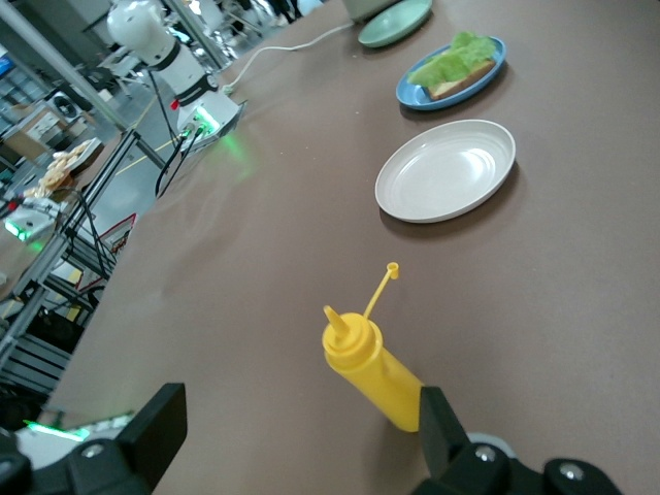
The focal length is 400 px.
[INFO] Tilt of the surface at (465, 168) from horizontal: 1°
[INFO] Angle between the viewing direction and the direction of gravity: 52°
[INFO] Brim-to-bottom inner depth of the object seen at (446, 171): 2.1 centimetres
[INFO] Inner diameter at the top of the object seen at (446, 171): 18.9 centimetres
